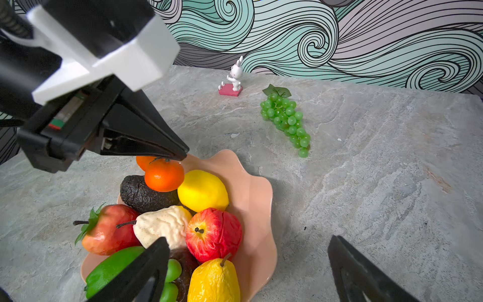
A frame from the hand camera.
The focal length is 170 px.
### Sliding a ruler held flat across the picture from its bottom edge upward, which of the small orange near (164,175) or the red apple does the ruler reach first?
the red apple

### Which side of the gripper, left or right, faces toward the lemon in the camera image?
left

